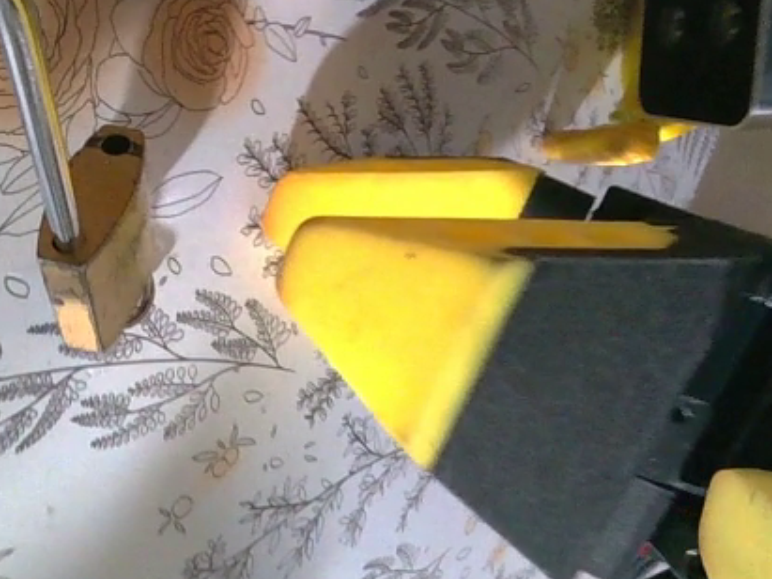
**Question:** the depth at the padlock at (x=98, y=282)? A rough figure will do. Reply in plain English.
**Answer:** Somewhere near 115 millimeters.

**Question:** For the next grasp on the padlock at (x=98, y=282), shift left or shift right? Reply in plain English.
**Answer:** From what I can see, left.

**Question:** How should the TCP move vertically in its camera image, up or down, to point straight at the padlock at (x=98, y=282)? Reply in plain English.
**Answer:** Move the hand up.

